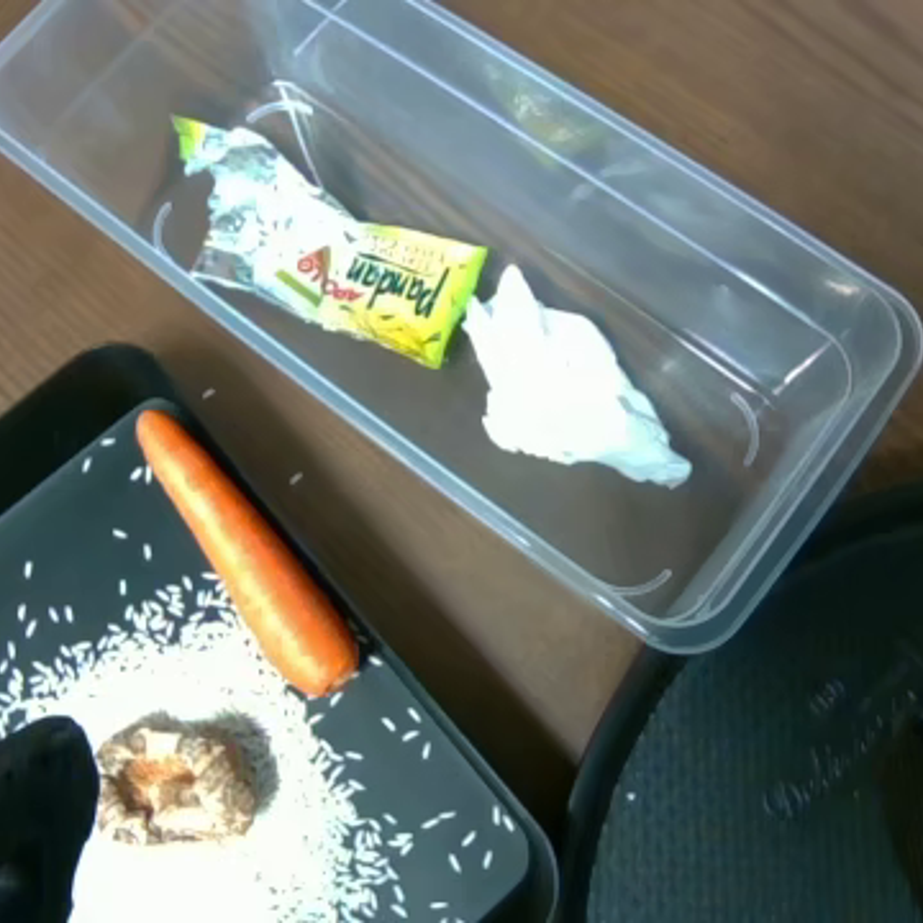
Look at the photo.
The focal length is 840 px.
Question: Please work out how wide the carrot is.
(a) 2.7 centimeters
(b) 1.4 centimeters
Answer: a

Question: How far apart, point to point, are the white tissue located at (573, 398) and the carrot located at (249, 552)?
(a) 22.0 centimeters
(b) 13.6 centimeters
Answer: b

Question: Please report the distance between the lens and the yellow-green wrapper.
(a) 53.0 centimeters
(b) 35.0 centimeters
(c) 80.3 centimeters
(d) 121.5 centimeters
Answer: b

